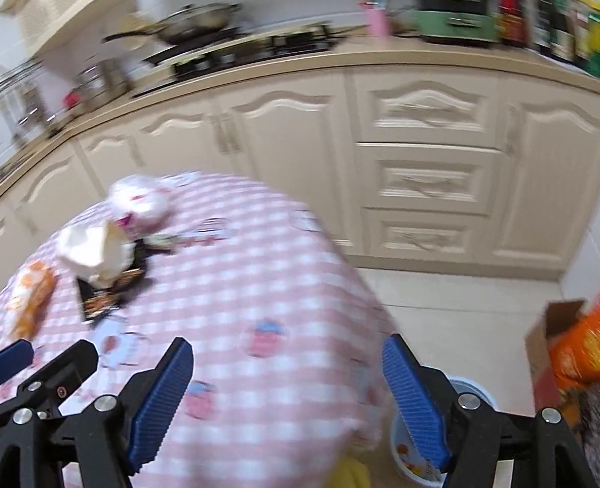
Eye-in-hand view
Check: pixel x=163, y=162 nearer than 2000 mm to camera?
yes

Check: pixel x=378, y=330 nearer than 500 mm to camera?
yes

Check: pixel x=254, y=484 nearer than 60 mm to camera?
no

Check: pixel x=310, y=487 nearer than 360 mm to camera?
yes

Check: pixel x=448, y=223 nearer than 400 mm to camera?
no

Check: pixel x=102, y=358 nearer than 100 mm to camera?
no

